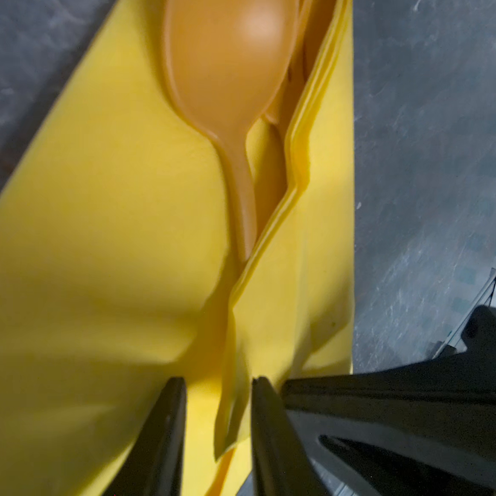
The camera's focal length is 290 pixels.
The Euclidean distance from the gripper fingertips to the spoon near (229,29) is 0.100 metres.
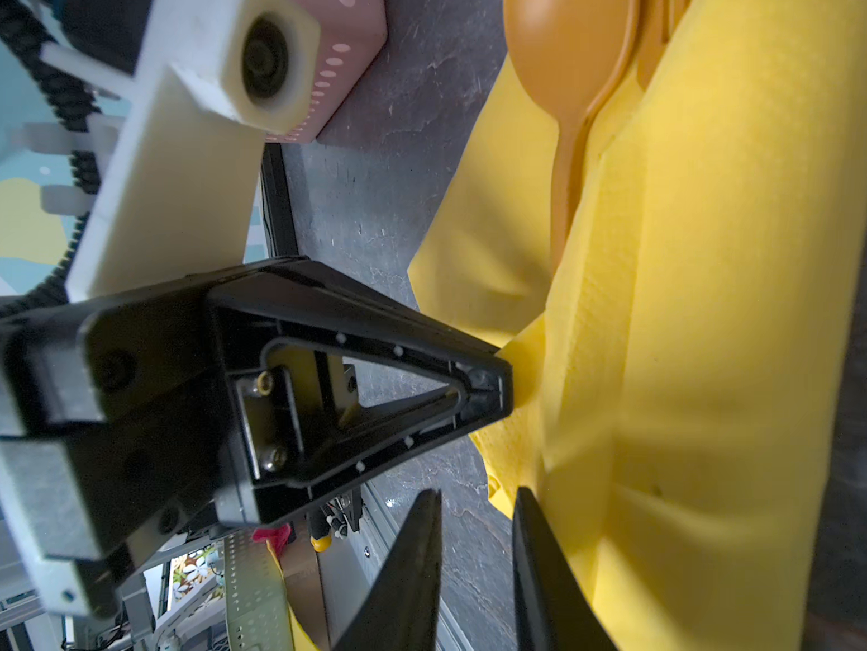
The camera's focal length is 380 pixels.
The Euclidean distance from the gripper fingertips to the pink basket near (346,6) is 0.213 metres.
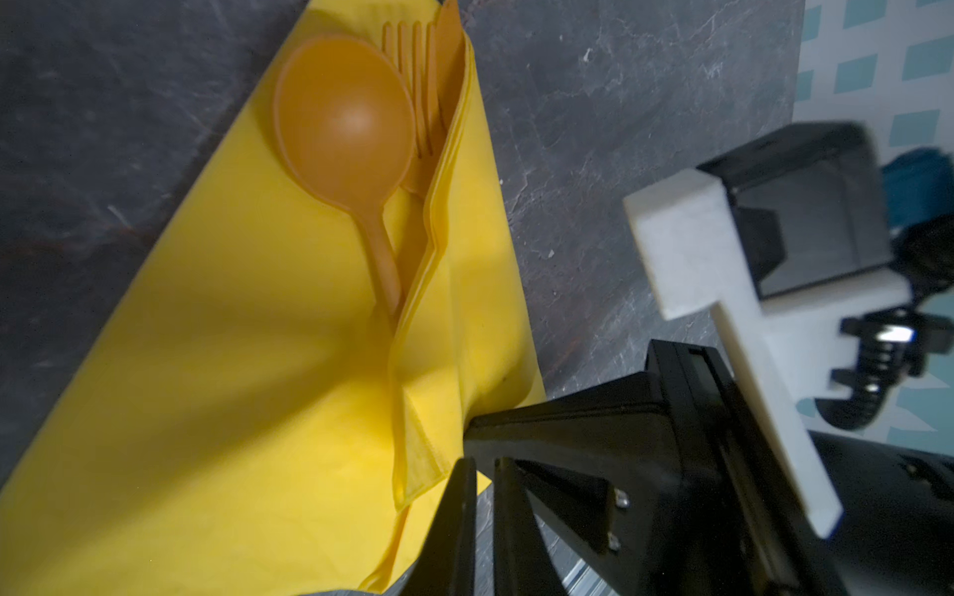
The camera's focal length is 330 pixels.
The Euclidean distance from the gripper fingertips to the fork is 0.128 metres.
